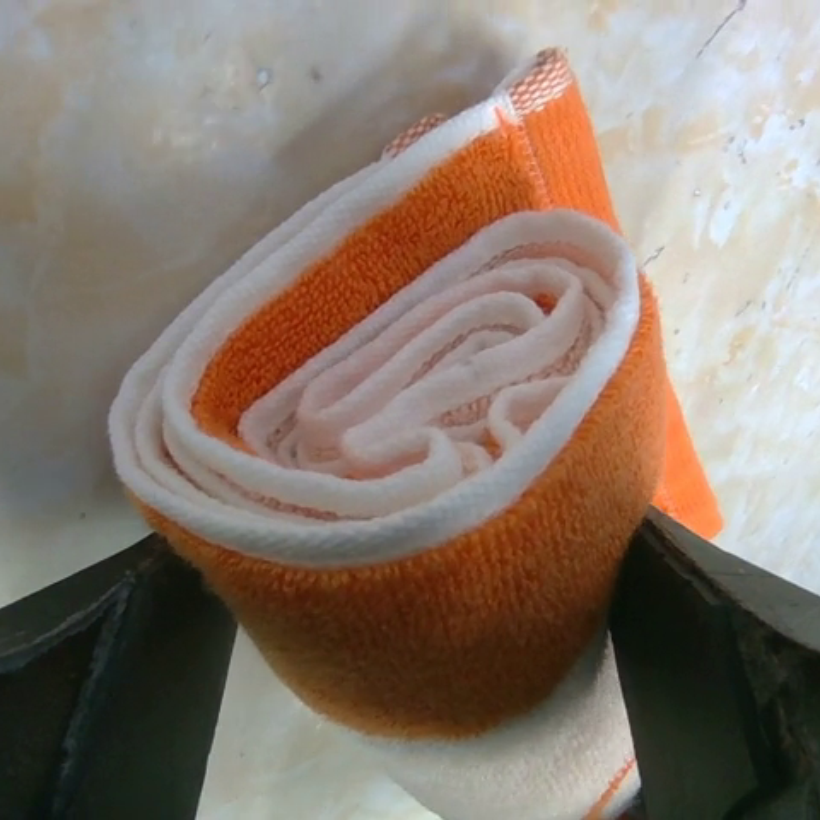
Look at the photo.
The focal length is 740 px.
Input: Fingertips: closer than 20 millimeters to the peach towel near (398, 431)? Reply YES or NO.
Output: NO.
